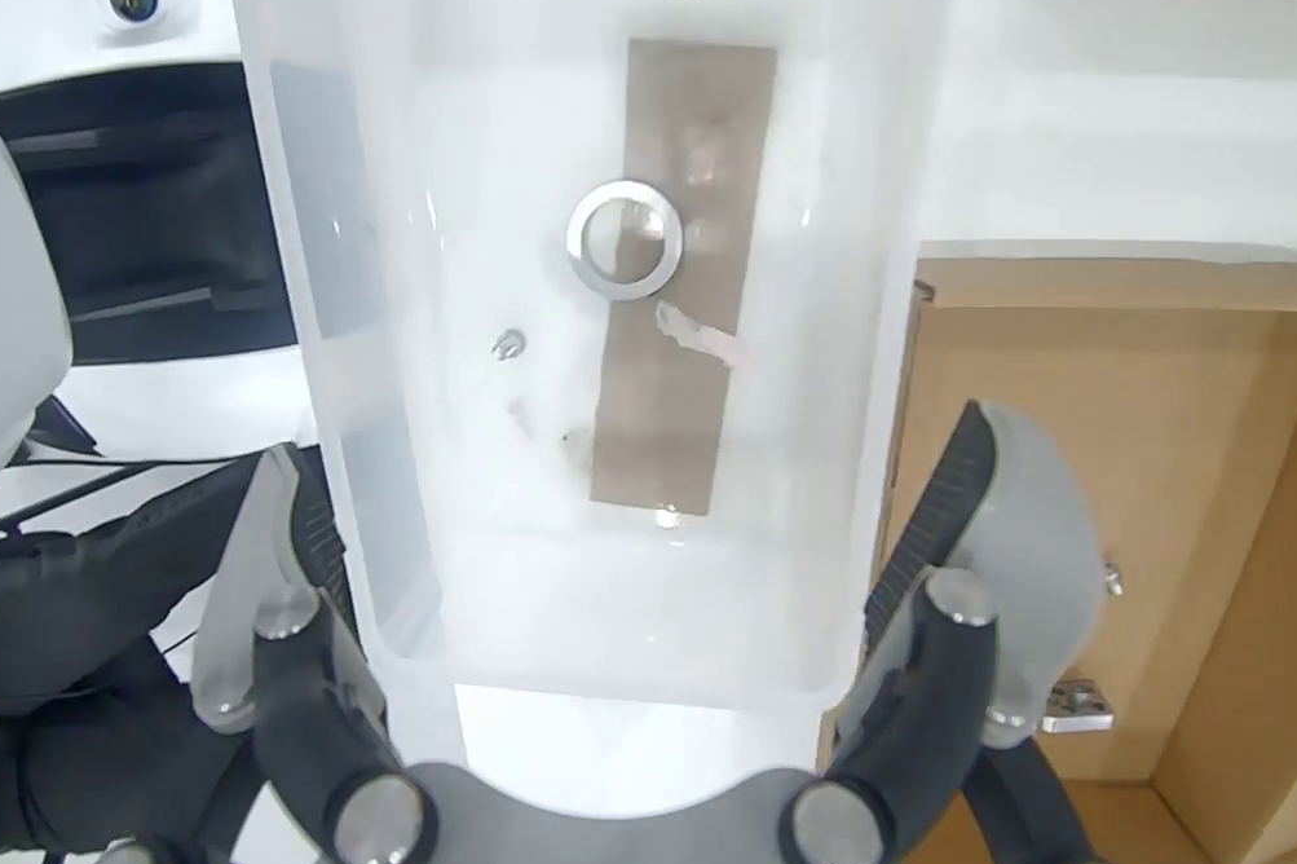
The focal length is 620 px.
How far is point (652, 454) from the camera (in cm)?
31.5
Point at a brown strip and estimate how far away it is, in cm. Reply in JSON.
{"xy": [698, 102], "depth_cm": 25.3}
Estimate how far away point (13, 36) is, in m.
0.60
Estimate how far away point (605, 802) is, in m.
0.41
